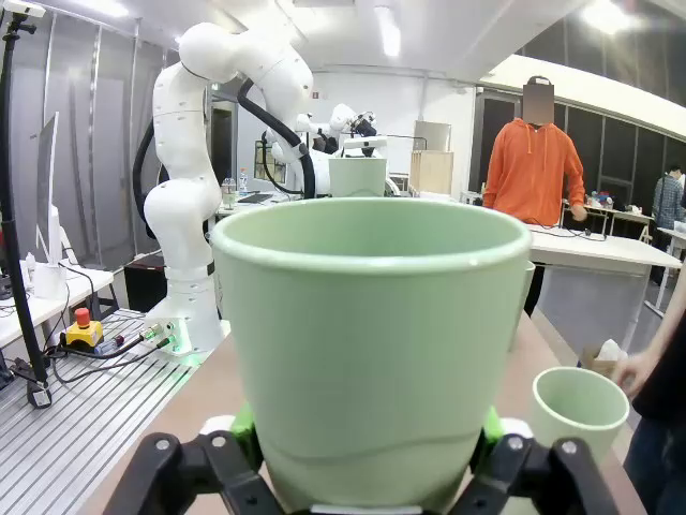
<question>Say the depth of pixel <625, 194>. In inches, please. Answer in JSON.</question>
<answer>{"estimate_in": 202.0}</answer>
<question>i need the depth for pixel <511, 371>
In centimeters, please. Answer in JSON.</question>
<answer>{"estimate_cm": 59.1}</answer>
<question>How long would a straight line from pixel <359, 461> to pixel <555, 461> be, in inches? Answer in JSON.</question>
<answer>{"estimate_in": 2.1}</answer>
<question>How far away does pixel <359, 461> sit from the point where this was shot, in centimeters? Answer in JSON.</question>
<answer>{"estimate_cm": 7.5}</answer>
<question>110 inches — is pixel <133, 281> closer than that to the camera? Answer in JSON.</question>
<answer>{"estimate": true}</answer>
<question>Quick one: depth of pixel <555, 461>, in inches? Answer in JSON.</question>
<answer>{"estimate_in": 3.1}</answer>
